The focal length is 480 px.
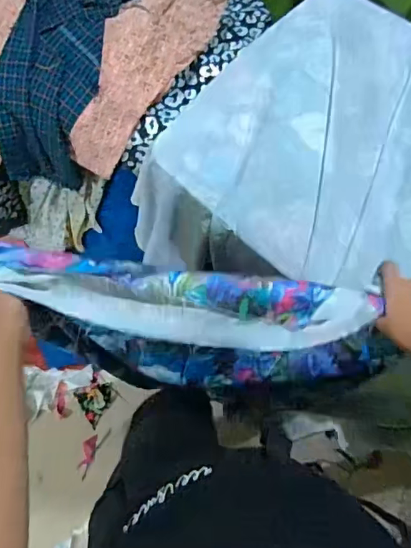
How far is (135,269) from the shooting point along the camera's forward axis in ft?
1.905

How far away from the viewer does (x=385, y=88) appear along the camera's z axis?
724 millimetres

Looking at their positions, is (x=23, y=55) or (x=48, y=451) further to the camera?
(x=48, y=451)

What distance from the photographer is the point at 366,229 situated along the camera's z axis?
2.116ft

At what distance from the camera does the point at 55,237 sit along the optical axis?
3.707 ft

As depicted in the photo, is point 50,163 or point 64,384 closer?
point 50,163

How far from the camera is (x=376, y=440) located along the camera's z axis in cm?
124.0

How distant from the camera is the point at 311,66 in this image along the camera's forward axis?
2.397 ft

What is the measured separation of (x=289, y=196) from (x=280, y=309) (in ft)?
0.602

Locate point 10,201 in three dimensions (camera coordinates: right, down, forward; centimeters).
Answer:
(-43.4, -16.1, 105.3)

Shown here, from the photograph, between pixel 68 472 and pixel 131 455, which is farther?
pixel 68 472

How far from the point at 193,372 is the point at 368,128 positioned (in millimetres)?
444

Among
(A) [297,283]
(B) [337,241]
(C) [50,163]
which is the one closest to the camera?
(A) [297,283]

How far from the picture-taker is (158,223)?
0.818m

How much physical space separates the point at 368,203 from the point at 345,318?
19.2 cm

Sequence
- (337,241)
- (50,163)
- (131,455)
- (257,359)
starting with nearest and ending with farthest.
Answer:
(337,241) → (257,359) → (131,455) → (50,163)

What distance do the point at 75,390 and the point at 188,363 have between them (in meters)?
0.654

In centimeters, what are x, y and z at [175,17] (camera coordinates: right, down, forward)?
(-5.7, -48.7, 87.4)

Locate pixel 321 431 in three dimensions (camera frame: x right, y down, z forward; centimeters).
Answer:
(28.8, 38.9, 124.9)

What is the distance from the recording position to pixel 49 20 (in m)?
0.795

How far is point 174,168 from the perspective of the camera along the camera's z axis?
0.677m

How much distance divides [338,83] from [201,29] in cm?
32.6

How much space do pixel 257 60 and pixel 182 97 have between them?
184mm
